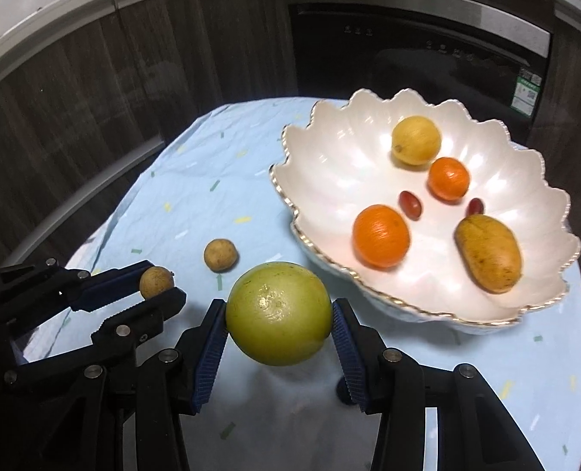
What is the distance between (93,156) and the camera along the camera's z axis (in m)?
0.407

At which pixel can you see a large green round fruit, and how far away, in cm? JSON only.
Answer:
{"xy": [280, 313], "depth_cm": 9.4}

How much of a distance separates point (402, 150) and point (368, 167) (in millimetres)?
42

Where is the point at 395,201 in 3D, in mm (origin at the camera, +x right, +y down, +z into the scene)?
(101, -33, 239)

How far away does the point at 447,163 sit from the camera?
21.6 cm

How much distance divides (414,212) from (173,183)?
0.857 ft

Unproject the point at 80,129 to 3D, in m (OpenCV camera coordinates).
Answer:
(-0.396, -0.205, 0.356)

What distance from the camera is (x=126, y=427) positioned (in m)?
0.127

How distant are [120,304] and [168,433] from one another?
0.633ft

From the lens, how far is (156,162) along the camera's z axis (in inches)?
12.43

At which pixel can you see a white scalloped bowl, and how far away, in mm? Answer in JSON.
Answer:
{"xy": [318, 163], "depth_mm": 246}

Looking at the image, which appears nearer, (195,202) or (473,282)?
(473,282)

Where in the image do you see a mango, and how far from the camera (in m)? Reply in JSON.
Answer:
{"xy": [487, 253], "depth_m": 0.158}

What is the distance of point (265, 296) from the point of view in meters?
0.097

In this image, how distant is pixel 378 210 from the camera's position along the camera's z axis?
7.13 inches

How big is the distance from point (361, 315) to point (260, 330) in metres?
0.109

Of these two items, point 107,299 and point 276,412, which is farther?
point 276,412

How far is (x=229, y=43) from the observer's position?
485 millimetres

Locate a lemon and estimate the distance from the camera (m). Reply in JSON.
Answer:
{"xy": [416, 140], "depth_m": 0.234}

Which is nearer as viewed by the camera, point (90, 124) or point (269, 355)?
point (269, 355)

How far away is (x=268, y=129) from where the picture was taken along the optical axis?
1.146 feet
